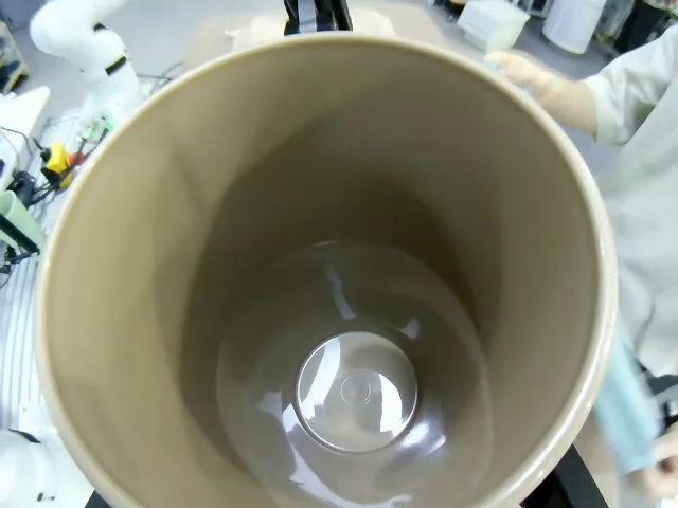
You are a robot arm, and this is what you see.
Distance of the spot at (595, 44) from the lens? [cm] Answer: 254 cm
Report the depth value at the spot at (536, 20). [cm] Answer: 260 cm
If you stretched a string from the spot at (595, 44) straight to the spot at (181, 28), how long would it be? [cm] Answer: 350 cm
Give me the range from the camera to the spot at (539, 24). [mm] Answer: 2562 mm
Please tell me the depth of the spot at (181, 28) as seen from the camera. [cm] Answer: 229 cm
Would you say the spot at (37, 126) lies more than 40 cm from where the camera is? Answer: Yes
